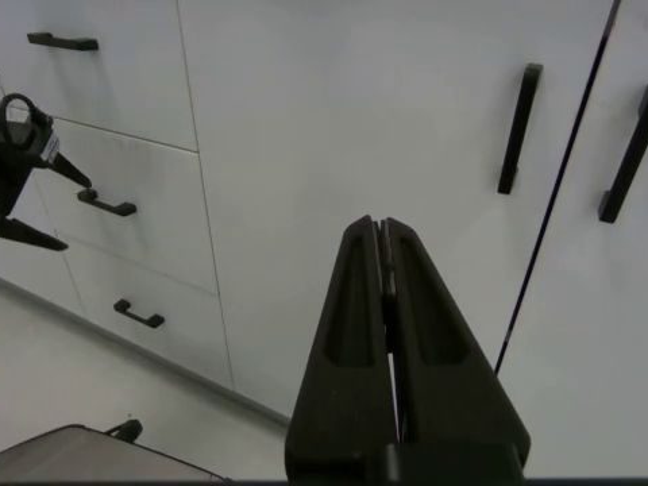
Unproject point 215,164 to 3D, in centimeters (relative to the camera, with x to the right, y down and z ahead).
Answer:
(-12.8, -9.4, 53.8)

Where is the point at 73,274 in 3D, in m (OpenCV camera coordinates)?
(-0.470, 0.060, 0.862)

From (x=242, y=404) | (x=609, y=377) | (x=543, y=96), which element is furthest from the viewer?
(x=242, y=404)

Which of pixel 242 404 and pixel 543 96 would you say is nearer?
pixel 543 96

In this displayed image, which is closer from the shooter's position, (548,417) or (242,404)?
(548,417)

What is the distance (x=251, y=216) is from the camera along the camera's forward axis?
1.811ft

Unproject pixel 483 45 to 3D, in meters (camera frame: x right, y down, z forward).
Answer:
(0.127, -0.156, 0.341)

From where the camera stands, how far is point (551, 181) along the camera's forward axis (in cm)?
36.6

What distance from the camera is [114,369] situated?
0.95 m

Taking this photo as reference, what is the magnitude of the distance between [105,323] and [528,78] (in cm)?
86.2

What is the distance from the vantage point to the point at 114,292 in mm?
815

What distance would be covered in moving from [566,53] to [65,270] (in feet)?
2.91

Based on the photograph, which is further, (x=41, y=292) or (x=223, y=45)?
(x=41, y=292)

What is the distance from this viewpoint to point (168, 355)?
83.4 cm

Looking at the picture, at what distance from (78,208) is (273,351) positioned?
1.291ft

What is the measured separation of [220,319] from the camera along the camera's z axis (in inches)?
27.14

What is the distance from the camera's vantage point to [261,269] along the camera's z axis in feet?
1.93

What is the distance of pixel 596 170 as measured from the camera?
1.116 feet

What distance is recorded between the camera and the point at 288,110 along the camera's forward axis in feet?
1.49

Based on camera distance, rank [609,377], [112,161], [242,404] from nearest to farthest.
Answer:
[609,377] → [112,161] → [242,404]

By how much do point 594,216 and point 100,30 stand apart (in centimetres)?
56.2

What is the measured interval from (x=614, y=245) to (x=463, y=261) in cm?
13.4

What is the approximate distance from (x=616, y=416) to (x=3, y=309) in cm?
126.3
